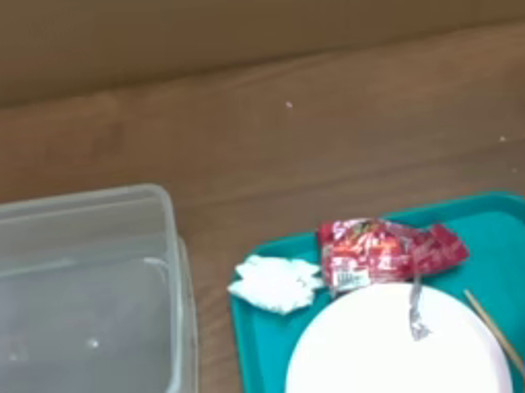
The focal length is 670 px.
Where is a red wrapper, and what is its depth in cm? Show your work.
Pixel: (379, 252)
Edges: (322, 259), (458, 237)
Span in the image = √((458 − 322)² + (259 − 237)²) = 138 px
Physical span ≈ 12.4 cm
Depth = focal length × physical span ÷ span in the image = 670 × 12.4 ÷ 138 = 60.2 cm
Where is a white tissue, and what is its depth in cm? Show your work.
Pixel: (278, 284)
Edges: (240, 282), (318, 289)
Span in the image = √((318 − 240)² + (289 − 282)²) = 78 px
Physical span ≈ 6.9 cm
Depth = focal length × physical span ÷ span in the image = 670 × 6.9 ÷ 78 = 59.3 cm
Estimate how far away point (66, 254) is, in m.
0.616
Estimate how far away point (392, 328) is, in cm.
58.8
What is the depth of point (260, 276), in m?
0.575
